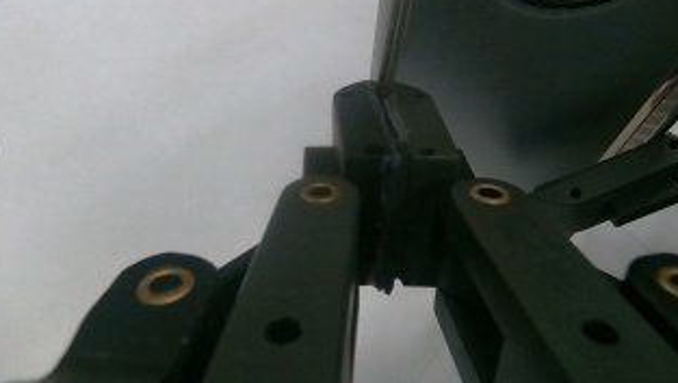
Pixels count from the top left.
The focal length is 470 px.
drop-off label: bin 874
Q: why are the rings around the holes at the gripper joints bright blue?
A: They're brass-coloured, not blue.
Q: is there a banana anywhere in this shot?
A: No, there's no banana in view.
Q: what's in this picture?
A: A close wrist-cam view of a black gripper with its fingers together, next to a dark panel-like object at upper right, over a plain pale surface.
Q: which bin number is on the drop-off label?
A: The drop-off label says bin 874.
Q: distance camera the point @ 492,57
Use cm. Answer in JSON.
A: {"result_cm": 12.1}
Q: Along the viewing direction, how far away is the spot at pixel 507,1? Use cm. Answer in JSON.
A: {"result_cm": 10.9}
Q: The spot at pixel 620,111 is it farther from camera than the spot at pixel 241,247? Answer in JSON.
A: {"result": false}
Q: From where the camera stands, is the spot at pixel 235,70 or the spot at pixel 488,381 closer? Answer in JSON.
A: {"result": "spot at pixel 488,381"}
